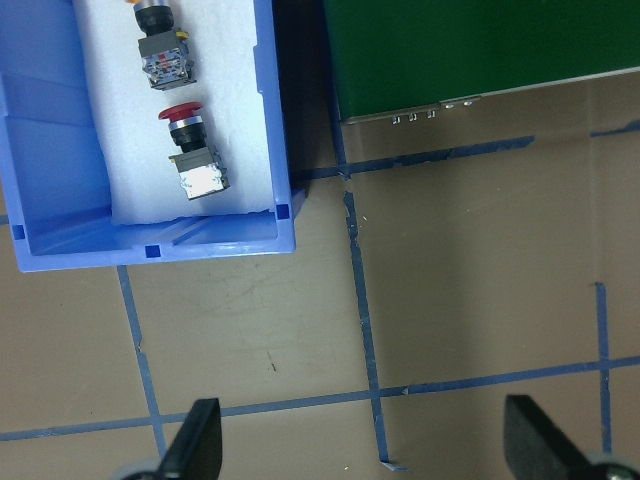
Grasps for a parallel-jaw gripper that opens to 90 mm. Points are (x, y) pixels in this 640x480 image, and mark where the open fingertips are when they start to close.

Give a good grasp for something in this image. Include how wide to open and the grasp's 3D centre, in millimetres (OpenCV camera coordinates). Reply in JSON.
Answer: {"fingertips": [[167, 162], [227, 141]], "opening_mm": 58, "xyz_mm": [-112, -81, 416]}

